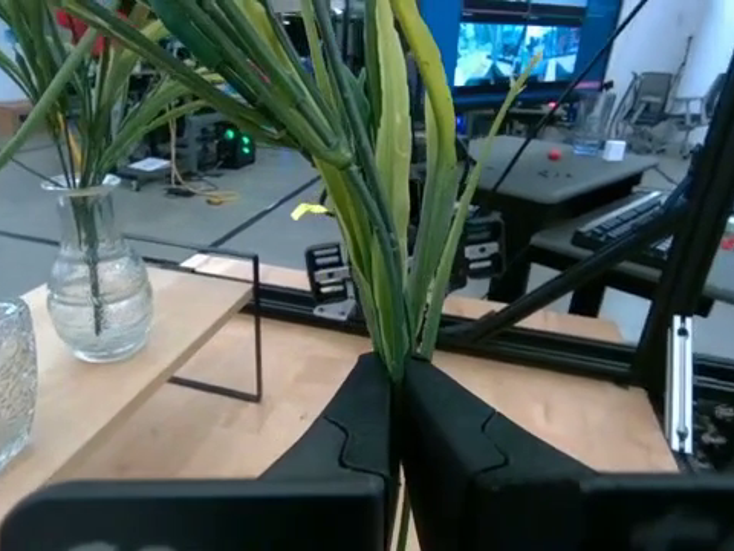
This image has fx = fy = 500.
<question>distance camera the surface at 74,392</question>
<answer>about 0.327 m</answer>
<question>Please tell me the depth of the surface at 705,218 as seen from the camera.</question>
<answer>about 0.579 m</answer>
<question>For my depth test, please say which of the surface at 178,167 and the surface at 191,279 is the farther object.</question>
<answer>the surface at 178,167</answer>
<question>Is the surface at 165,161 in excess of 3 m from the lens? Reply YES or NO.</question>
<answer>YES</answer>
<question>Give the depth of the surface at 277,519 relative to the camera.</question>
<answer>about 0.035 m</answer>
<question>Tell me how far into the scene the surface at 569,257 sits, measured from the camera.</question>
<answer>about 0.964 m</answer>
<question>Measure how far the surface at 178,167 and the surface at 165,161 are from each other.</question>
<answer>about 0.126 m</answer>
